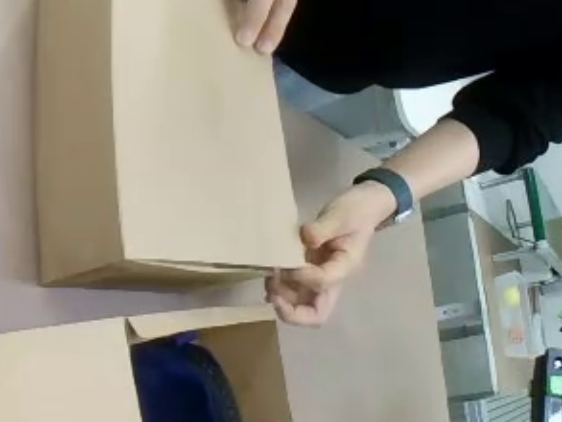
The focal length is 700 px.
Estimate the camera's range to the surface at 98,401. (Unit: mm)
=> 389 mm
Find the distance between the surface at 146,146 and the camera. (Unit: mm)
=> 468 mm
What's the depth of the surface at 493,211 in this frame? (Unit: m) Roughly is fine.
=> 2.26 m
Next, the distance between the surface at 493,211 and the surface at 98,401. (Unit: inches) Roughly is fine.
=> 81 in
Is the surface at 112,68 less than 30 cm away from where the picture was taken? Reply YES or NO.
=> NO
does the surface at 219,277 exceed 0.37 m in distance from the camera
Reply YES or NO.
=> YES
